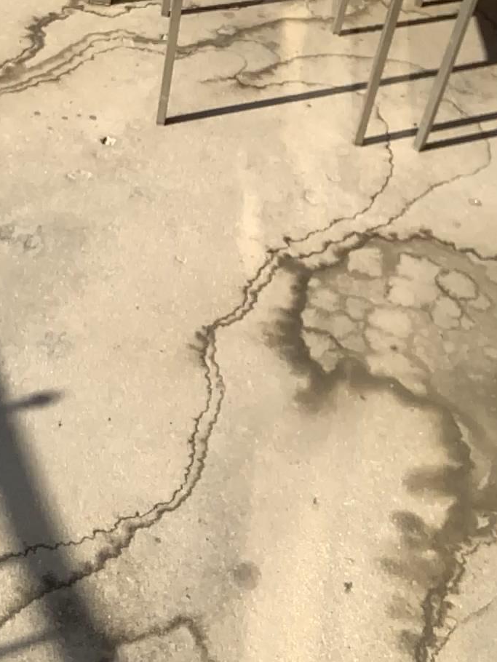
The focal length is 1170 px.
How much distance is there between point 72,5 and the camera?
2720 millimetres

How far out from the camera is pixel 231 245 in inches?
87.3

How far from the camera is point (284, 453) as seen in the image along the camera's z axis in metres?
1.90

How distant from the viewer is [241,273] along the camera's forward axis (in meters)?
2.17

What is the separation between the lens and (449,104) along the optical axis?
269 centimetres

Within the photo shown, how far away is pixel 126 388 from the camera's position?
1.94m

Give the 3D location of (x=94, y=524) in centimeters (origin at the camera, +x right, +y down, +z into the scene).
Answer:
(-23, 28, 174)

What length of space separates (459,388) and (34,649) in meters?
0.86

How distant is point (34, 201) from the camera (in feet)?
7.22

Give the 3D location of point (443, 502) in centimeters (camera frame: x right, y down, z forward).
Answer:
(30, 26, 189)

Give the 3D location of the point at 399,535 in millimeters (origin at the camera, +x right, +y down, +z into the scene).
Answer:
(226, 304, 1831)

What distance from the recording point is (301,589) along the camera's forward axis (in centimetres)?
173

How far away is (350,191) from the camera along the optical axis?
240 cm
